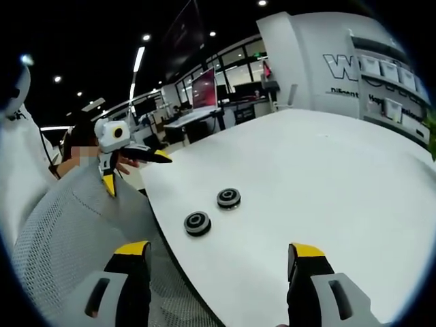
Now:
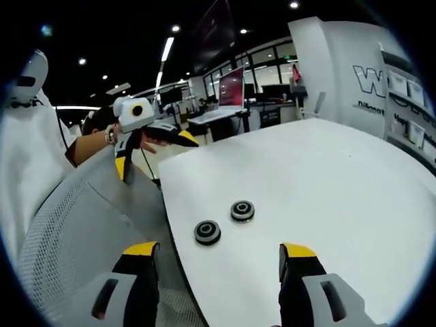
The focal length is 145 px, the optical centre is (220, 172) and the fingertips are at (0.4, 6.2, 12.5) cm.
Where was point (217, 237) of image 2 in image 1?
[208, 226]
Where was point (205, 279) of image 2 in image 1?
[202, 270]
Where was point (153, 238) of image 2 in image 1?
[144, 238]
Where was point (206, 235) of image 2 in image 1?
[195, 226]
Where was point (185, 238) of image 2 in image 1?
[176, 233]
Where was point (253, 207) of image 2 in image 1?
[238, 193]
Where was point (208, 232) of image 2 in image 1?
[198, 223]
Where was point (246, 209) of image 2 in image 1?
[231, 195]
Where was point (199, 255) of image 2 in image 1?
[192, 247]
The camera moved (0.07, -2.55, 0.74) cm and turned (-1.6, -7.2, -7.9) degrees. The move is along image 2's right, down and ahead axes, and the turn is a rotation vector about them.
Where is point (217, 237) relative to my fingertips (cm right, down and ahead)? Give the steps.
Same point in image 1: (208, 226)
Lens distortion: too large to triangulate
Depth by eye ≈ 20.8 cm
Right of the camera ≈ -0.4 cm
Down from the camera ≈ 10.1 cm
Offset = (right, down, depth) − fingertips = (-0.4, 10.1, 20.8) − (0.4, 6.2, 12.5) = (-0.8, 3.9, 8.3) cm
Would the fingertips close on that exact spot? no
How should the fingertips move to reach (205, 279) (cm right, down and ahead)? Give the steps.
Same point in image 1: (202, 270)
Lens distortion: too large to triangulate
Depth by eye ≈ 15.6 cm
Right of the camera ≈ -2.0 cm
Down from the camera ≈ 14.6 cm
Offset = (right, down, depth) − fingertips = (-2.0, 14.6, 15.6) − (0.4, 6.2, 12.5) = (-2.4, 8.4, 3.1) cm
Would the fingertips close on that exact spot? no
